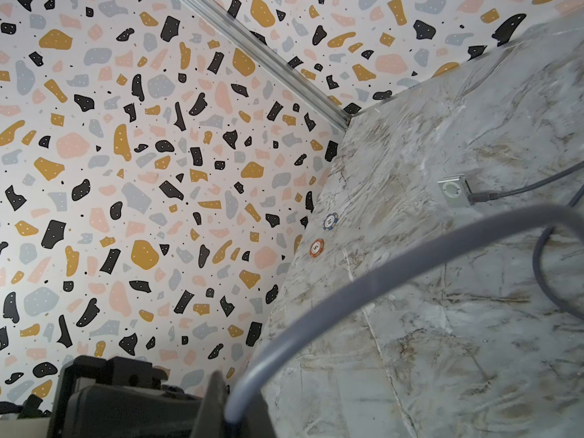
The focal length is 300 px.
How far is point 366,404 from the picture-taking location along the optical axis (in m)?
0.416

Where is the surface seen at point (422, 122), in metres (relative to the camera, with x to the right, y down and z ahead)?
(0.226, -0.164, 0.602)

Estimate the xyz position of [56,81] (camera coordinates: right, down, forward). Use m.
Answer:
(-0.489, -0.268, 0.540)

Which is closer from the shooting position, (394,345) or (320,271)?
(394,345)

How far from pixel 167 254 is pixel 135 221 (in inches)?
3.94

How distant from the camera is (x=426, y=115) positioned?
0.605 meters

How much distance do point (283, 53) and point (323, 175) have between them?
0.310 meters

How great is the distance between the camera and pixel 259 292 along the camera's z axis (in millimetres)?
756

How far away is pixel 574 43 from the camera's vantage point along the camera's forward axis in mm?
454

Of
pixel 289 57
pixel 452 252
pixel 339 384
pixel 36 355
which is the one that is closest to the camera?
pixel 452 252

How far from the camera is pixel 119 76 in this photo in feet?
1.973

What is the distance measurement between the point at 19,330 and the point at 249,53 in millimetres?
768

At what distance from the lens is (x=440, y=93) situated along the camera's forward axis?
604 mm

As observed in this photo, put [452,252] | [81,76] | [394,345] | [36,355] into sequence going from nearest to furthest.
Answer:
[452,252] → [394,345] → [36,355] → [81,76]

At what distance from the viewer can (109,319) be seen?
585 millimetres

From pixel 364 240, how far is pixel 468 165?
0.181 meters

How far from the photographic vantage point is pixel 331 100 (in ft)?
2.749

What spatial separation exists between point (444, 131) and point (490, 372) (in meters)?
0.345

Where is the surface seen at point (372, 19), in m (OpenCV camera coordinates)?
(0.144, -0.351, 0.604)

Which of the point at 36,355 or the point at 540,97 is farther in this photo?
the point at 36,355

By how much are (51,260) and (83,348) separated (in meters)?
0.184

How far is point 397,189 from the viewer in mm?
567

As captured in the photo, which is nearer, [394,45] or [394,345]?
[394,345]
